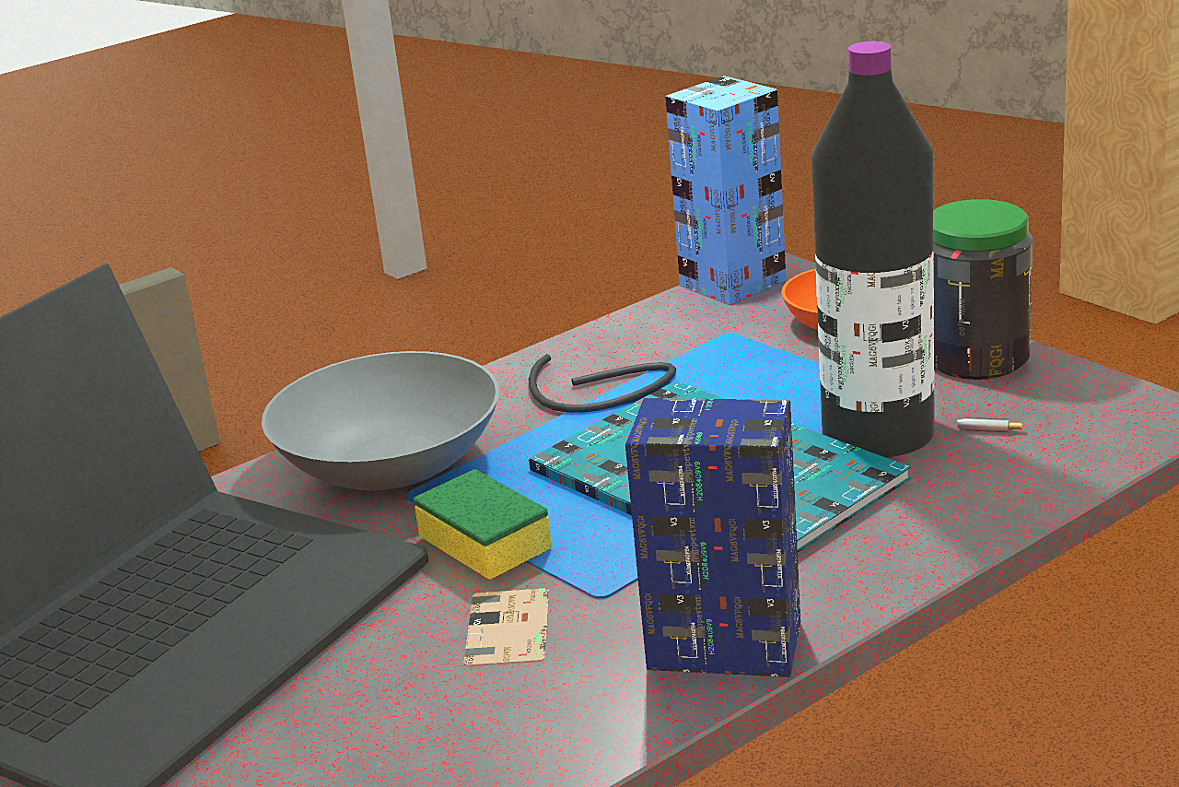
Operator: Ranking the spot at (x=742, y=271) and the card located at (x=507, y=627) by distance from the camera, which comes out farther? Answer in a sentence.
Robot: The spot at (x=742, y=271) is further.
Operator: Of the spot at (x=1033, y=333) and the laptop located at (x=143, y=561), is the latter farther from the camera?
Robot: no
Operator: the depth at the bowl located at (x=382, y=417)? Use m. Tell me briefly.
Robot: Estimated at 1.48 m.
Operator: Estimate the distance between the camera and the plug located at (x=987, y=425). Use m. Tell me briefly.
Robot: 1.38 m from the camera.
